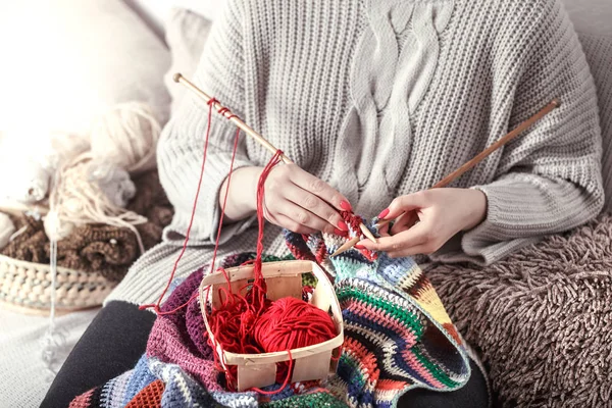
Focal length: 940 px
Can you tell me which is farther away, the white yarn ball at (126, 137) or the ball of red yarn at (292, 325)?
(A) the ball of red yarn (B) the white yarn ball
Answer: B
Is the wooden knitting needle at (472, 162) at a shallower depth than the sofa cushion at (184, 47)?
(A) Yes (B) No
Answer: A
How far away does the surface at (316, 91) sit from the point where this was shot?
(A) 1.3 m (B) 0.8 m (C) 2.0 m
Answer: A
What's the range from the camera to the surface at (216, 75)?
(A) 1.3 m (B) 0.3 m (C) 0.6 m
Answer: A
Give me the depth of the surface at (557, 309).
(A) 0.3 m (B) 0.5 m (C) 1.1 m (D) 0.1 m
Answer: C
